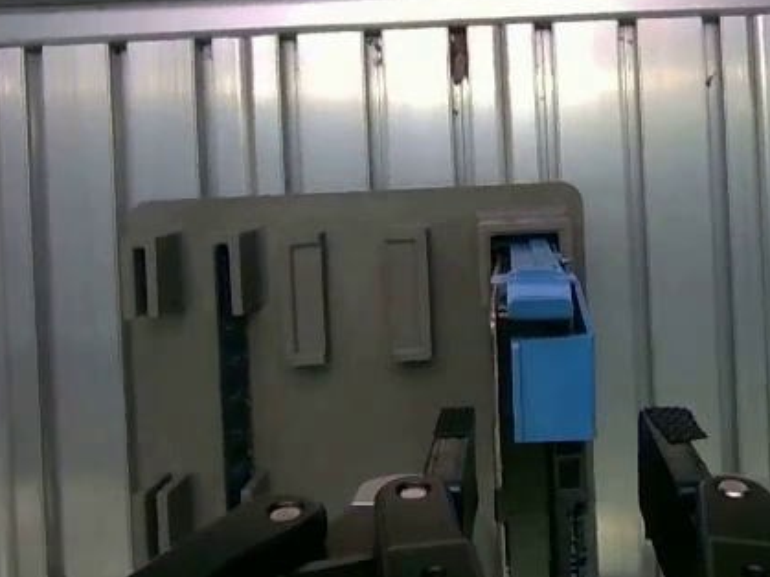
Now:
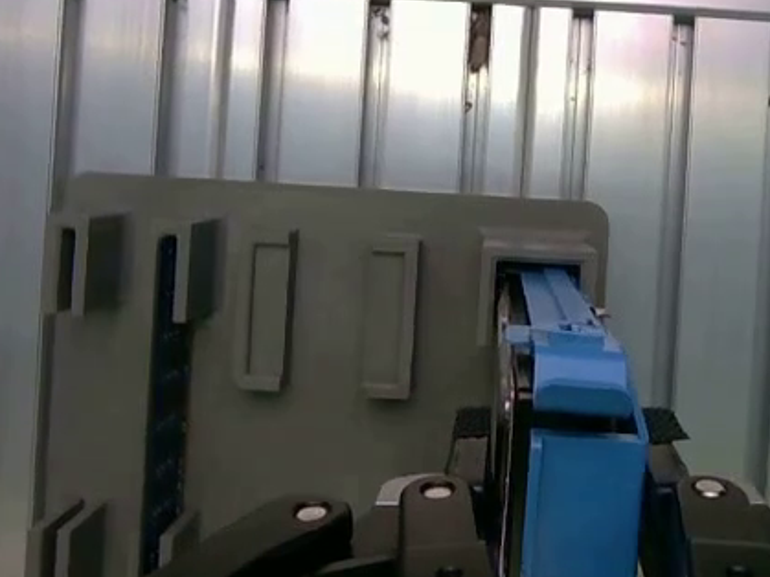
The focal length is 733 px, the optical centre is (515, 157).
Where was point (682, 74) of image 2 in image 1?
[632, 67]
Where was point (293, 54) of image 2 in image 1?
[304, 85]
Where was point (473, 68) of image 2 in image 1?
[456, 81]
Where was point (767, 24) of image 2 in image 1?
[697, 19]
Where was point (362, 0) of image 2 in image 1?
[358, 34]
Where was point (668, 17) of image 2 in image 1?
[613, 22]
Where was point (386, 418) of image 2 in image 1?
[415, 377]
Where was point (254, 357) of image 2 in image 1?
[301, 338]
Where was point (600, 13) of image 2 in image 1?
[556, 24]
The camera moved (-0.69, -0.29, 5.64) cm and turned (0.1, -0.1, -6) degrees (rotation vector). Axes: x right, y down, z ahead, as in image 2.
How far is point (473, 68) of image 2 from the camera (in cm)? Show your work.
Match in image 1: (456, 81)
Lens distortion: small
Without the rotation = (456, 81) rotated by (-0.1, 0.1, 6) degrees = (465, 77)
Parallax in y = 77 − 68 = 9 px, too small to triangulate
Depth ≈ 29.0 cm
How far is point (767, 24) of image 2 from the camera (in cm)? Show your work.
Match in image 1: (697, 19)
Lens distortion: small
Without the rotation = (697, 19) rotated by (-0.1, 0.1, 6) degrees = (712, 40)
Parallax in x = 712 − 767 = -55 px
Pixels from centre = 712 − 515 = 197 px
Depth = (focal length × move right − pixels from centre × move ahead) / parallax = (733 × (-0.69) − 197 × 5.64) / (-55) = (-505.77 − 1111.08) / (-55) = -1616.85 / (-55) = 29.4 cm
